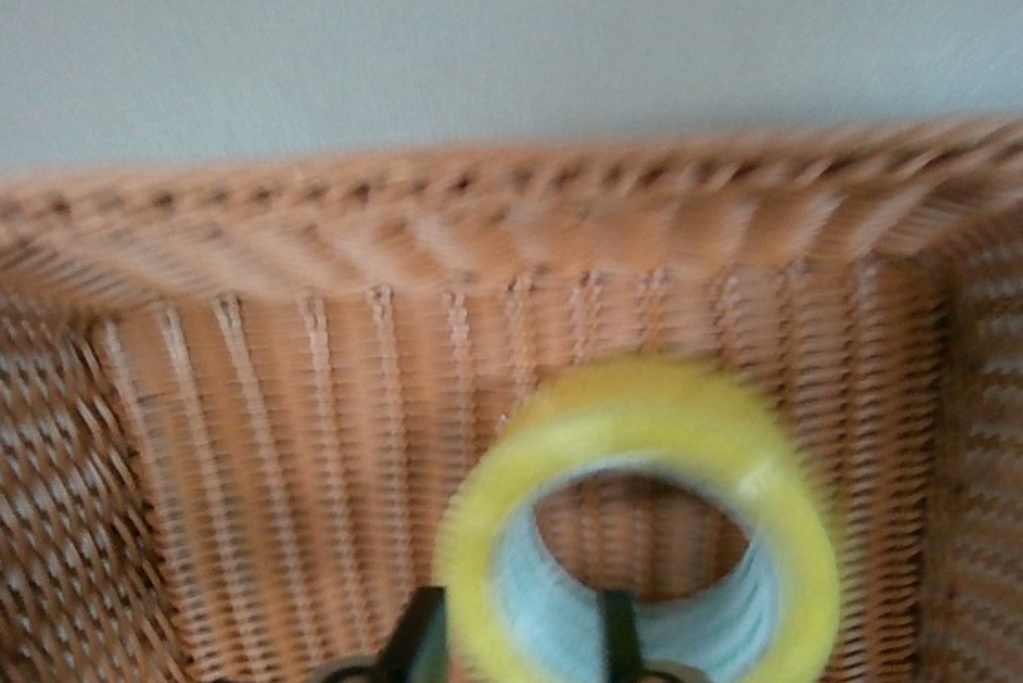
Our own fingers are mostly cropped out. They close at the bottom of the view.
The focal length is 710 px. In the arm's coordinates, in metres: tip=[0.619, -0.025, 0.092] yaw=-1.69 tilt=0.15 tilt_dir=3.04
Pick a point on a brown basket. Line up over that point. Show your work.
Brown basket: at (249, 370)
Spot straight below the gripper: (534, 511)
Gap right in the image ≈ -0.094 m
Gap up in the image ≈ 0.050 m
Image right, in the arm's axes = (cos(yaw), sin(yaw)) = (cos(-1.69), sin(-1.69)) = (-0.119, -0.993)
Image up, in the arm's axes = (-sin(yaw), cos(yaw)) = (0.993, -0.119)
Move = gap right × image right + gap up × image up = -0.094 × (-0.119, -0.993) + 0.050 × (0.993, -0.119) = (0.061, 0.087) m
Target = tip + move = (0.619, -0.025) + (0.061, 0.087) = (0.680, 0.062) m
Length of the move = √(0.061² + 0.087²) = 0.106 m
Already lined up (within 0.02 m)? 0.106 ≥ 0.02, so no
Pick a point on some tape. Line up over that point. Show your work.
Tape: at (679, 423)
Spot straight below the gripper: (534, 511)
Gap right in the image ≈ 0.042 m
Gap up in the image ≈ 0.044 m
Image right, in the arm's axes = (cos(yaw), sin(yaw)) = (cos(-1.69), sin(-1.69)) = (-0.119, -0.993)
Image up, in the arm's axes = (-sin(yaw), cos(yaw)) = (0.993, -0.119)
Move = gap right × image right + gap up × image up = 0.042 × (-0.119, -0.993) + 0.044 × (0.993, -0.119) = (0.039, -0.047) m
Target = tip + move = (0.619, -0.025) + (0.039, -0.047) = (0.658, -0.072) m
Length of the move = √(0.039² + (-0.047)²) = 0.061 m
Already lined up (within 0.02 m)? 0.061 ≥ 0.02, so no
